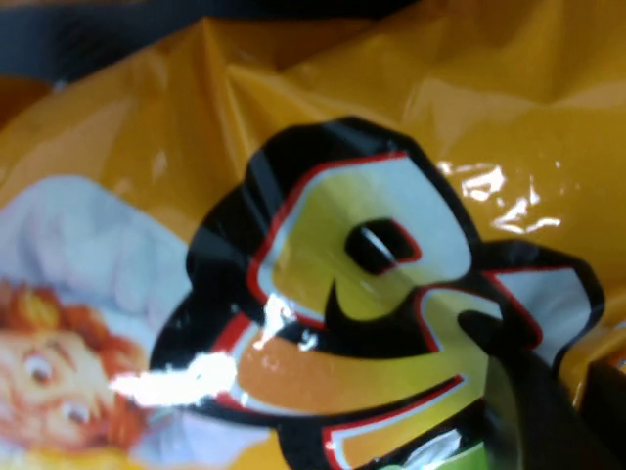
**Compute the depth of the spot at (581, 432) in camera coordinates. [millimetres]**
80

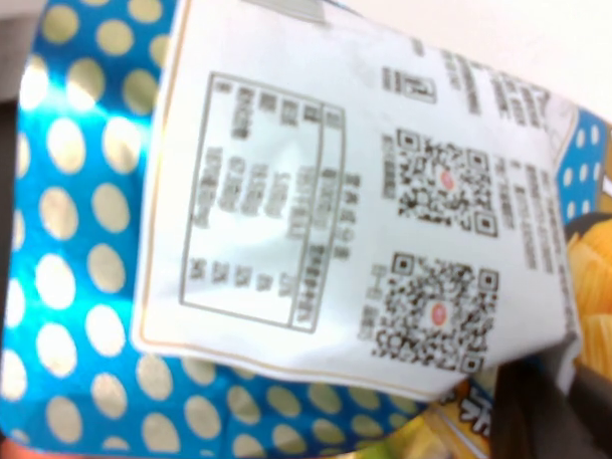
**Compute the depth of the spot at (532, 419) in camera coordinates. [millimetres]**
93

